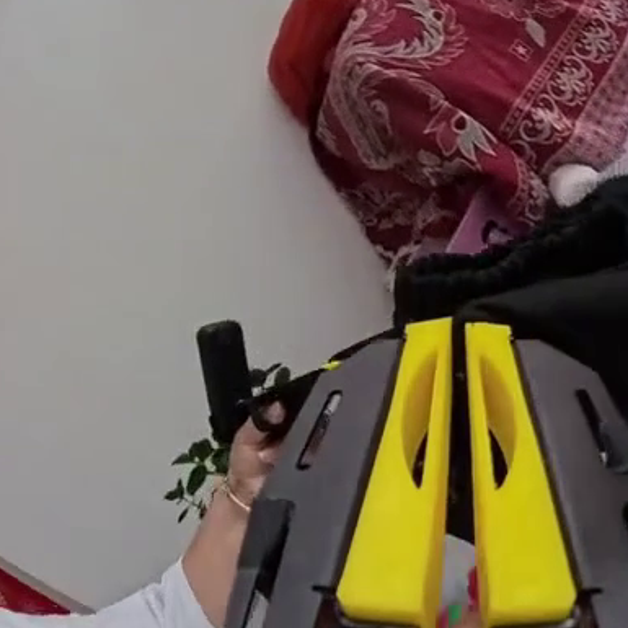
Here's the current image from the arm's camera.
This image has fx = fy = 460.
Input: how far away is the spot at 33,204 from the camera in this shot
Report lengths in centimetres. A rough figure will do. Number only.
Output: 107
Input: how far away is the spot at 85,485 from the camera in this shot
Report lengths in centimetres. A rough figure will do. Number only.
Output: 107
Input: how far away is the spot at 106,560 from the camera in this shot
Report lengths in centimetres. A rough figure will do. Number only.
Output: 106
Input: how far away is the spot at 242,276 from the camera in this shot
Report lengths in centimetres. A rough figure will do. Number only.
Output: 123
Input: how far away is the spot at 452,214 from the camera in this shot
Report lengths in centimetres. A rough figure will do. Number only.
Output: 99
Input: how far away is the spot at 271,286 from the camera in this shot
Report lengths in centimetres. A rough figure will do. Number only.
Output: 124
